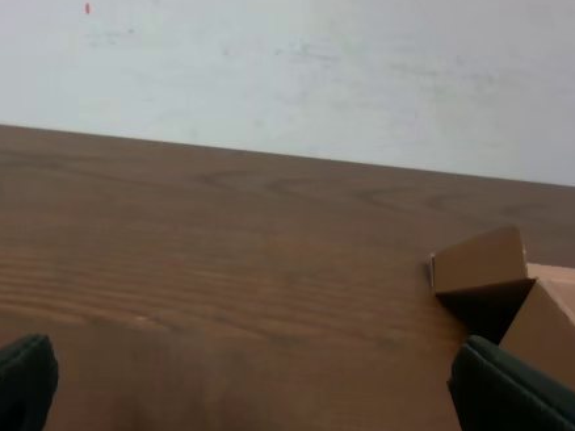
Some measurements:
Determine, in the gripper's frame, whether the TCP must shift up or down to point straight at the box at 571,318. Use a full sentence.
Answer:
In the gripper frame, pointing straight at the box at 571,318 requires the gripper to move down.
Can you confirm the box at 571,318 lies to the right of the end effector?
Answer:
Yep
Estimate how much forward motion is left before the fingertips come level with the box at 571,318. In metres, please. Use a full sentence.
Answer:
Moving straight along its axis, the tool tip reaches the level of the box at 571,318 after 0.103m.
